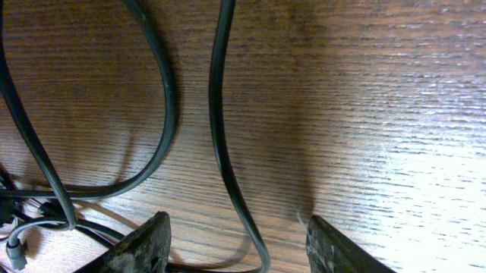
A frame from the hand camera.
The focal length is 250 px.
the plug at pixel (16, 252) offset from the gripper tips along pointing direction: 52 millimetres
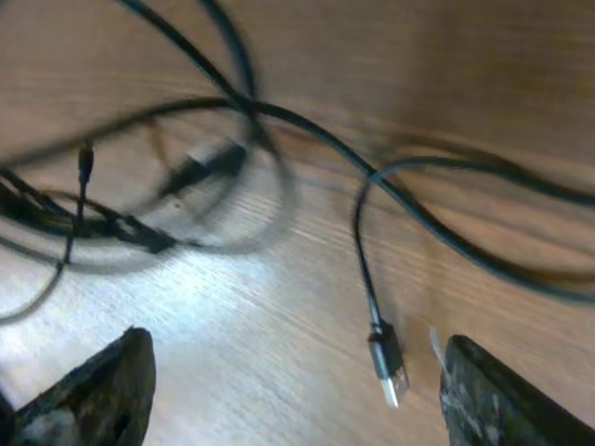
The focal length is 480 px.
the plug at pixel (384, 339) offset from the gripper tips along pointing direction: 79 millimetres
